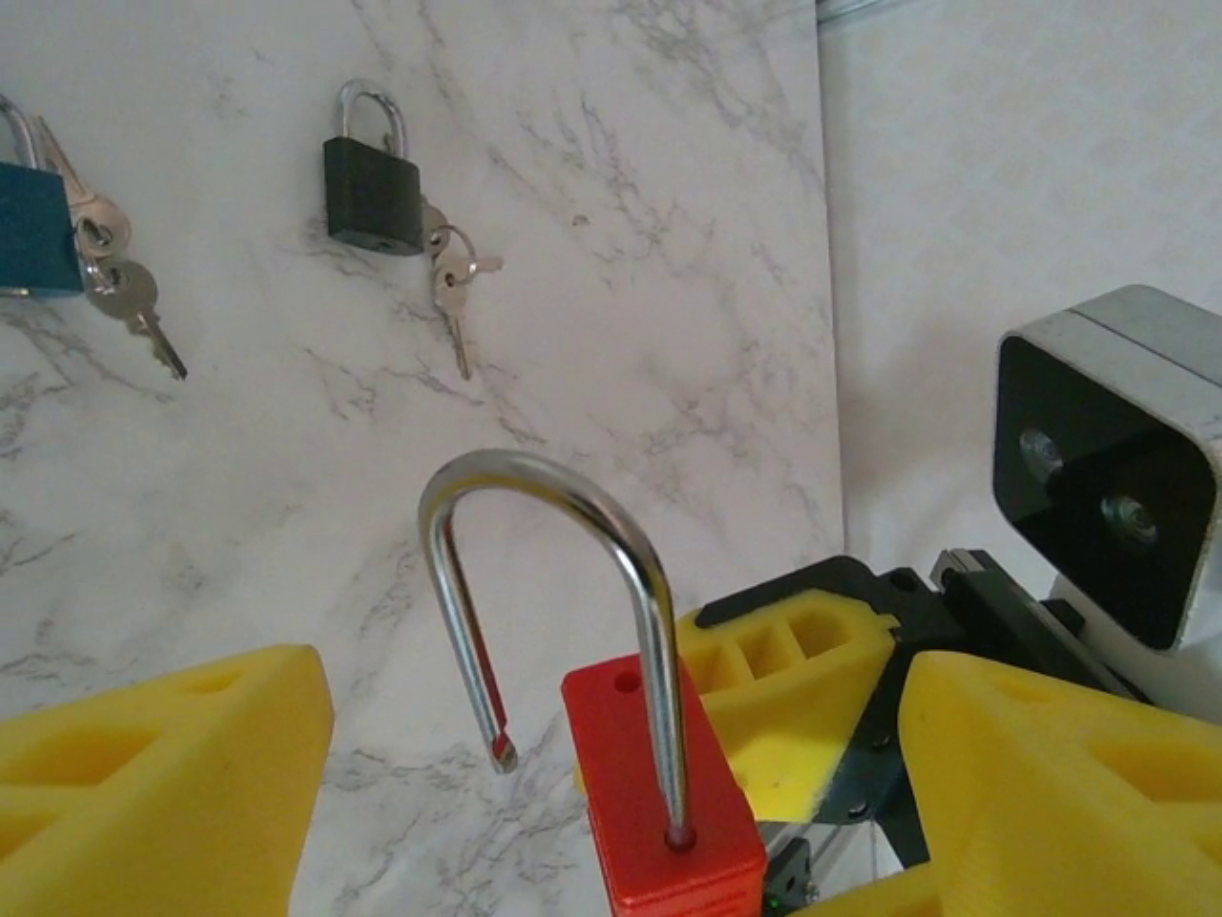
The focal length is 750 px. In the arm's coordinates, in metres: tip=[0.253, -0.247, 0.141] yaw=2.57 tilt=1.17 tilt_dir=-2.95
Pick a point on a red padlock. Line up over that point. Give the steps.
Red padlock: at (676, 839)
Where the gripper would land: (100, 639)
Offset right in the image: about 0.009 m
Offset up in the image: about -0.019 m
Image right, in the arm's axes = (cos(yaw), sin(yaw)) = (cos(2.57), sin(2.57)) = (-0.841, 0.541)
Image up, in the arm's axes = (-sin(yaw), cos(yaw)) = (-0.541, -0.841)
Move = offset right * image right + offset up * image up = 0.009 * (-0.841, 0.541) + (-0.019) * (-0.541, -0.841) = (0.003, 0.021) m
New position = tip + move = (0.253, -0.247) + (0.003, 0.021) = (0.256, -0.226) m
Length of the move = sqrt(0.003^2 + 0.021^2) = 0.021 m
Lined up to begin with (within 0.02 m)? 0.021 >= 0.02, so no
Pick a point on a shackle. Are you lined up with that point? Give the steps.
Shackle: at (566, 488)
Where the gripper would land: (100, 639)
Offset right in the image: about -0.025 m (measured parallel to the ground, though from here the point appears right of the landing spot)
Offset up in the image: about 0.022 m
Image right, in the arm's axes = (cos(yaw), sin(yaw)) = (cos(2.57), sin(2.57)) = (-0.841, 0.541)
Image up, in the arm's axes = (-sin(yaw), cos(yaw)) = (-0.541, -0.841)
Move = offset right * image right + offset up * image up = -0.025 * (-0.841, 0.541) + 0.022 * (-0.541, -0.841) = (0.009, -0.032) m
New position = tip + move = (0.253, -0.247) + (0.009, -0.032) = (0.262, -0.279) m
Length of the move = sqrt(0.009^2 + (-0.032)^2) = 0.033 m
Lined up (within 0.02 m)? 0.033 >= 0.02, so no
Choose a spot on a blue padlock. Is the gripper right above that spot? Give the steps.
Blue padlock: at (41, 266)
Where the gripper would land: (100, 639)
Offset right in the image: about -0.025 m
Offset up in the image: about 0.074 m
Image right, in the arm's axes = (cos(yaw), sin(yaw)) = (cos(2.57), sin(2.57)) = (-0.841, 0.541)
Image up, in the arm's axes = (-sin(yaw), cos(yaw)) = (-0.541, -0.841)
Move = offset right * image right + offset up * image up = -0.025 * (-0.841, 0.541) + 0.074 * (-0.541, -0.841) = (-0.019, -0.076) m
New position = tip + move = (0.253, -0.247) + (-0.019, -0.076) = (0.234, -0.323) m
Length of the move = sqrt((-0.019)^2 + (-0.076)^2) = 0.078 m
Lined up (within 0.02 m)? 0.078 >= 0.02, so no
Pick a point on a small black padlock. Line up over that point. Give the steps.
Small black padlock: at (375, 205)
Where the gripper would land: (100, 639)
Offset right in the image: about 0.054 m
Offset up in the image: about 0.124 m
Image right, in the arm's axes = (cos(yaw), sin(yaw)) = (cos(2.57), sin(2.57)) = (-0.841, 0.541)
Image up, in the arm's axes = (-sin(yaw), cos(yaw)) = (-0.541, -0.841)
Move = offset right * image right + offset up * image up = 0.054 * (-0.841, 0.541) + 0.124 * (-0.541, -0.841) = (-0.112, -0.075) m
New position = tip + move = (0.253, -0.247) + (-0.112, -0.075) = (0.141, -0.322) m
Length of the move = sqrt((-0.112)^2 + (-0.075)^2) = 0.135 m
Lined up to begin with (within 0.02 m)? 0.135 >= 0.02, so no
